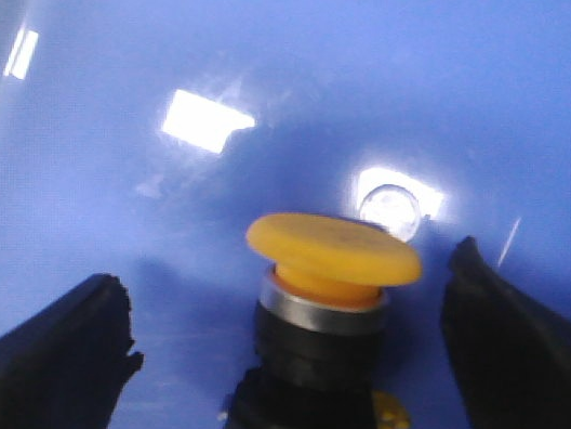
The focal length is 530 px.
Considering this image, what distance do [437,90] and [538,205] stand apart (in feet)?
0.129

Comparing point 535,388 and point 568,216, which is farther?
point 568,216

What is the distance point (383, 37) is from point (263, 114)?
3.7 centimetres

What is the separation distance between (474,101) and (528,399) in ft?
0.249

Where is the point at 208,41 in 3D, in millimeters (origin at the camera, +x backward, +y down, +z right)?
(-137, -45, -20)

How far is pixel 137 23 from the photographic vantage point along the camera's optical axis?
0.137 m

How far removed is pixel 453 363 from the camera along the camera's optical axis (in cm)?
11.8

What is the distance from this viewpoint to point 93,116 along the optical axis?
14.0 cm

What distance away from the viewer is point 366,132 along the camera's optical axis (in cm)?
13.7

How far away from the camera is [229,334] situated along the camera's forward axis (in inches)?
5.67

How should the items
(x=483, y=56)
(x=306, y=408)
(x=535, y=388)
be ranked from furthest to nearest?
(x=483, y=56) → (x=306, y=408) → (x=535, y=388)

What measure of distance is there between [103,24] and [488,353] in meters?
0.120

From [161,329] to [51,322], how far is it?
55 millimetres

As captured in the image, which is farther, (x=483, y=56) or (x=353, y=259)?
(x=483, y=56)

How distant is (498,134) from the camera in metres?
0.136

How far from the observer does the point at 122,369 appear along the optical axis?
0.118 meters

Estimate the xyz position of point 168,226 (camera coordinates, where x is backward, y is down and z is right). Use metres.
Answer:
(-0.142, 0.003, -0.031)

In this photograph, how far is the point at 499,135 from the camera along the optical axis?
136 mm

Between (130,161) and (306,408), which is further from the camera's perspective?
(130,161)

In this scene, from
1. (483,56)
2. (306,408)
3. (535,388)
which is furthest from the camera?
(483,56)

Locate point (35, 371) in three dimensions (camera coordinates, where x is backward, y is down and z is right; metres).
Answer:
(-0.081, 0.023, -0.037)

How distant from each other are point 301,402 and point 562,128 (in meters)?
0.093

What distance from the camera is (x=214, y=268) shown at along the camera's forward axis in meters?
0.143
